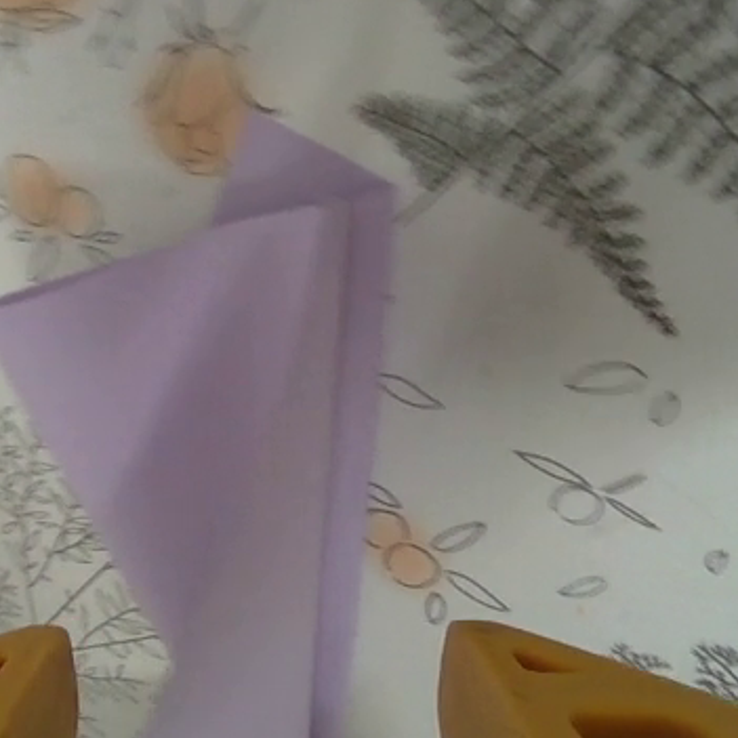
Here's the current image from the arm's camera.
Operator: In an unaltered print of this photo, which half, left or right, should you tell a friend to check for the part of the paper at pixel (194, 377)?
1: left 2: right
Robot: 1
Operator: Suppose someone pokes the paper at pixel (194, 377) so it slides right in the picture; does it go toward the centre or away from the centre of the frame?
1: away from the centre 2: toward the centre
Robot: 2
